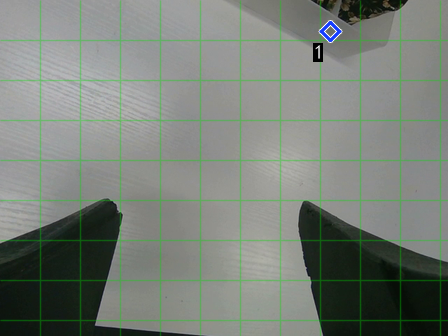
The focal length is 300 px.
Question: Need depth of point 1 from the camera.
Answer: The scene depth at point 1 is 31.5 cm.

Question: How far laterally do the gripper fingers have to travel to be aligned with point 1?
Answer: I need to move sideways to line up with point 1, and the move is 12.0 cm right.

